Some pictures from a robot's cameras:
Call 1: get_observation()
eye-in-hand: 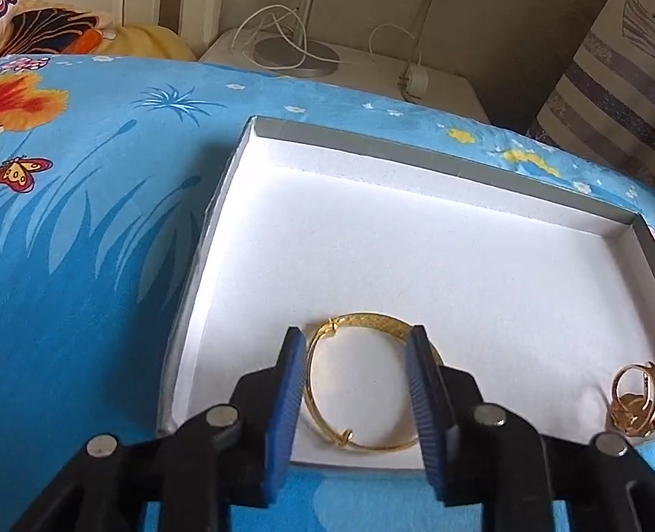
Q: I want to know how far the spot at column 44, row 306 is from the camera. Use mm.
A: ~148 mm.
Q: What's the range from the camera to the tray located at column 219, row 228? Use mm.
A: ~173 mm.
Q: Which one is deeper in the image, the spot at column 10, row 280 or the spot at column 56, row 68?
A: The spot at column 56, row 68.
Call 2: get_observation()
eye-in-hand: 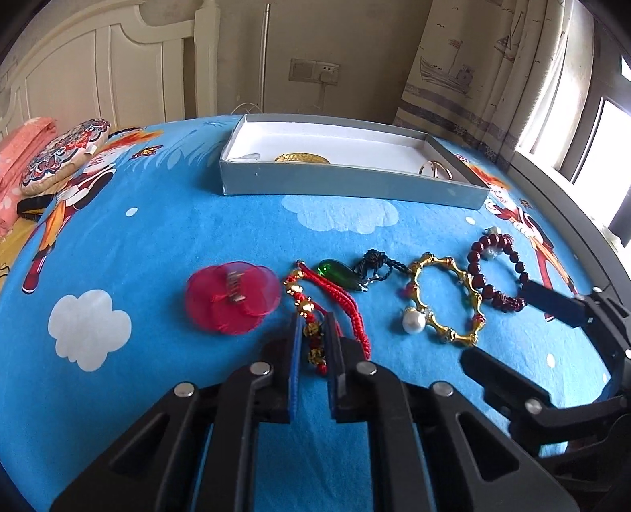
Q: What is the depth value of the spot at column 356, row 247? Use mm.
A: ~178 mm.
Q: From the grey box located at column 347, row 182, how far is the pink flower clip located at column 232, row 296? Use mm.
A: ~144 mm.
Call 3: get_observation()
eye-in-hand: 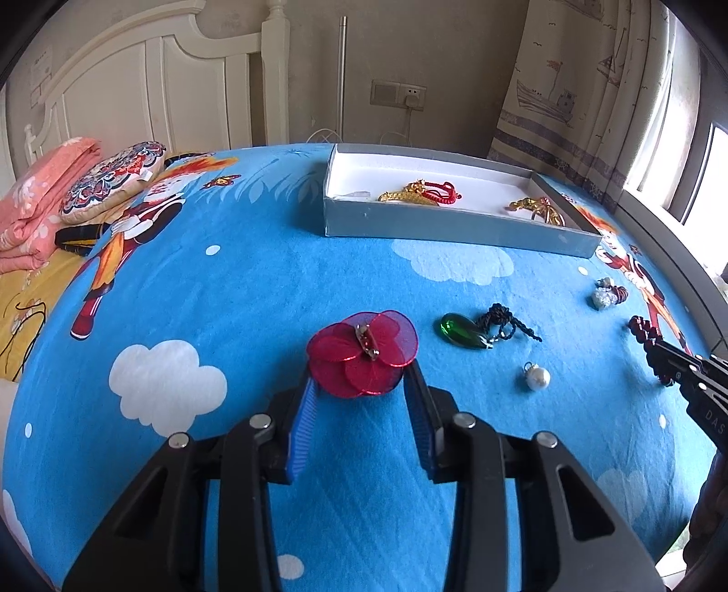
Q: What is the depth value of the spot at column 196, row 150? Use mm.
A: ~741 mm.
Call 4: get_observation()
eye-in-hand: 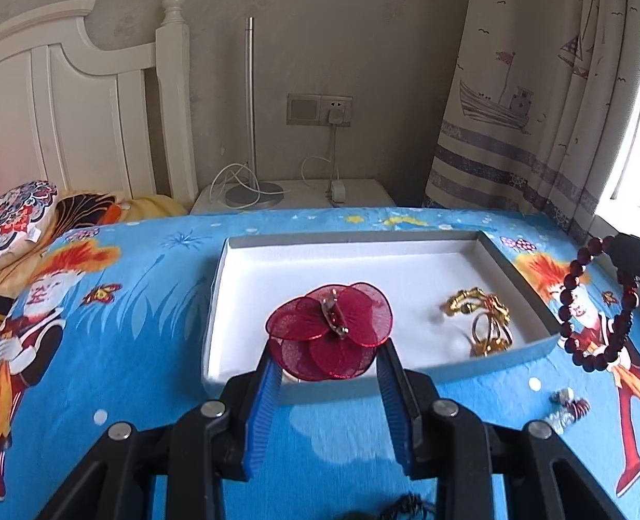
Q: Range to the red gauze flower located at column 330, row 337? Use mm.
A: ~106 mm.
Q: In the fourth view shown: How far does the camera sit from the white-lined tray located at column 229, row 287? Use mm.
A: ~285 mm.
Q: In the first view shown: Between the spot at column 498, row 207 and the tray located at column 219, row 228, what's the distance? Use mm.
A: ~174 mm.
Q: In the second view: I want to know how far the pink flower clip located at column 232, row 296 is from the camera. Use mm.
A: ~112 mm.
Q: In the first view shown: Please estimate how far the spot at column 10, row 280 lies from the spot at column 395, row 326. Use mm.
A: ~182 mm.
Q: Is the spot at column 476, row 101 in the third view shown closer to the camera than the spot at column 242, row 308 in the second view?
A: No.
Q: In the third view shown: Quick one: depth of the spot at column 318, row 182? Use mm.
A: ~287 mm.
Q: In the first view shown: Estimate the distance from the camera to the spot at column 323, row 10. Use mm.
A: ~662 mm.
